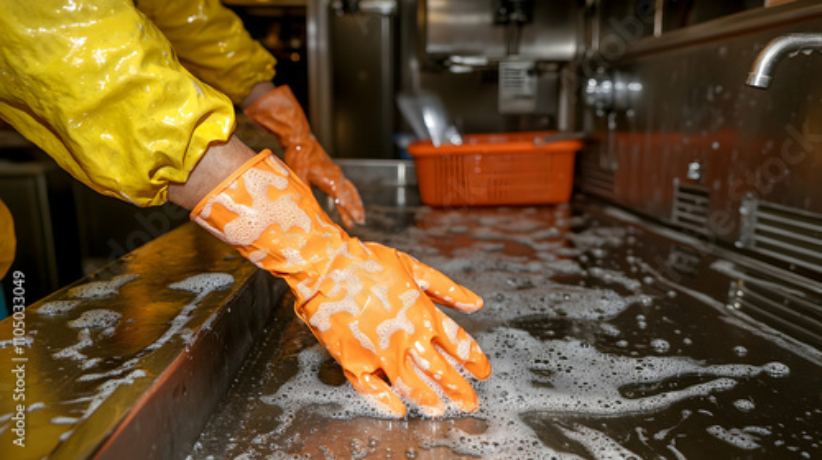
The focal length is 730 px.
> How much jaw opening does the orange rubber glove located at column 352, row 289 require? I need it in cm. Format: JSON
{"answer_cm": 10.1}
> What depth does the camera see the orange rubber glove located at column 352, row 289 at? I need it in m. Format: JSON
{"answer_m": 0.661}
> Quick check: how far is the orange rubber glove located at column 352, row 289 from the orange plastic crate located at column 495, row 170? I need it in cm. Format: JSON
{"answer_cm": 86.6}
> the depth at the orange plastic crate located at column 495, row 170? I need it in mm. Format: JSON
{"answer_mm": 1479}
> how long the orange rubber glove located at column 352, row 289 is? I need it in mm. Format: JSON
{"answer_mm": 304}
